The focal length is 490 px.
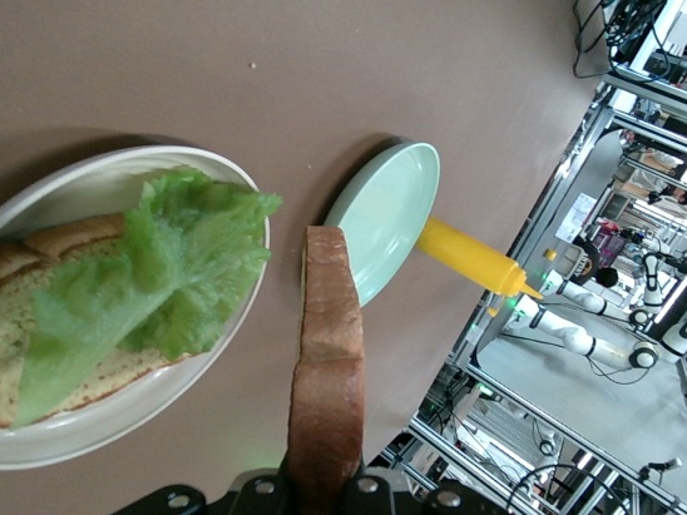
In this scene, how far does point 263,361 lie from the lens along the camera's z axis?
1.618 ft

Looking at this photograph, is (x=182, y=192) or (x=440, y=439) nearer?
(x=182, y=192)

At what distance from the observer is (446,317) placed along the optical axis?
118.2 cm

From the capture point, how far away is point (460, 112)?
1.855ft

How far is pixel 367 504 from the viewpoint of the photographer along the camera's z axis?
10.7 centimetres

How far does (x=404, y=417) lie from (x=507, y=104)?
103.3 cm

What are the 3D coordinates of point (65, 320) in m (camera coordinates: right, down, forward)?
(-0.122, 0.028, 0.215)

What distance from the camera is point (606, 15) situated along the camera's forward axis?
90.4 centimetres

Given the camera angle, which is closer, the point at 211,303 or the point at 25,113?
the point at 25,113

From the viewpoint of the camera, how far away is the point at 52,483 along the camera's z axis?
331 millimetres

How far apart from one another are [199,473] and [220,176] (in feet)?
1.169

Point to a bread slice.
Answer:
[23, 335]

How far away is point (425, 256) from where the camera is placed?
757mm

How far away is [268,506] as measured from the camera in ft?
0.353

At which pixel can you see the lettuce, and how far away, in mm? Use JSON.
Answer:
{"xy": [166, 273], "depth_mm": 253}

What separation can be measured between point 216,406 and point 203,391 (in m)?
0.040

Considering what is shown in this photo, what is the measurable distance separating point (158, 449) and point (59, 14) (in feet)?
1.136

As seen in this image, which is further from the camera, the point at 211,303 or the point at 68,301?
the point at 211,303

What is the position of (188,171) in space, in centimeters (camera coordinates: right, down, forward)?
(-8.3, -4.7, 26.5)
